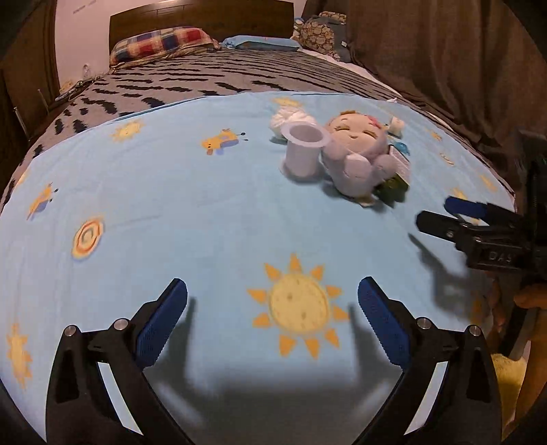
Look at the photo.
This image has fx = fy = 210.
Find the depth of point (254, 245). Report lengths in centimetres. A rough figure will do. 15
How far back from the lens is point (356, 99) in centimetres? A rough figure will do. 45
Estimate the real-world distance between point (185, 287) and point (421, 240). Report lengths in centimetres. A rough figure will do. 20
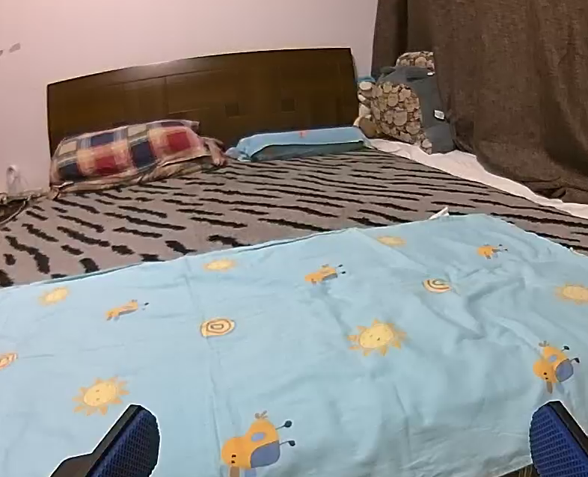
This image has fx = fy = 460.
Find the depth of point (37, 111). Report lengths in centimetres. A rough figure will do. 192
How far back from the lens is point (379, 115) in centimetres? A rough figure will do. 206
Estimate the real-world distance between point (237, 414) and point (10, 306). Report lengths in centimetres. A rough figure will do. 52
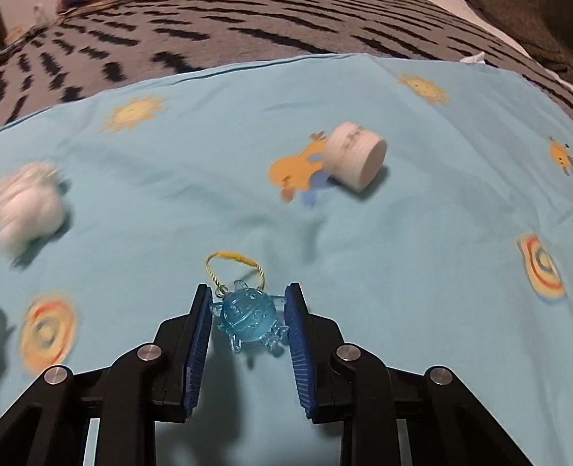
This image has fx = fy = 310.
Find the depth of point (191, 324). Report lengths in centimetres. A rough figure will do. 9
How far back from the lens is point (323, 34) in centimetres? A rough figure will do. 38
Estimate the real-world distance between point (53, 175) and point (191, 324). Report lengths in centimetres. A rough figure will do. 17
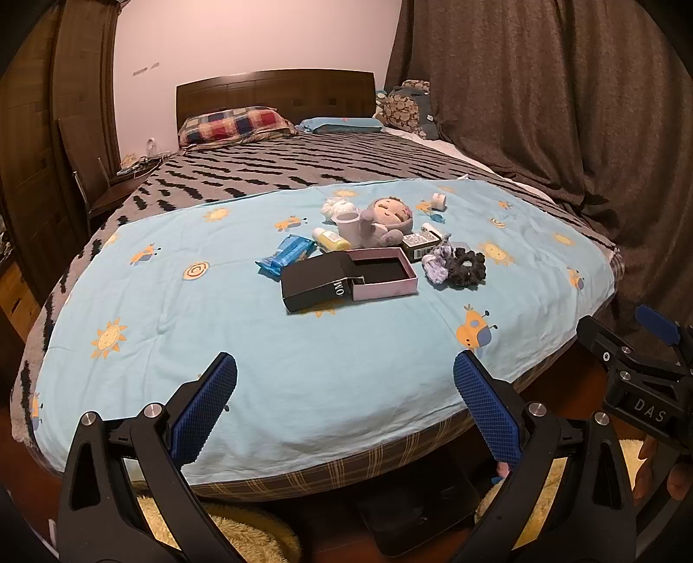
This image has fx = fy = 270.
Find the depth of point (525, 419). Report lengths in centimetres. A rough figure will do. 6
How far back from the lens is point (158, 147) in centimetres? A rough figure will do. 138
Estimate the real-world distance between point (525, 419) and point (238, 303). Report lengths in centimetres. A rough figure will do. 30
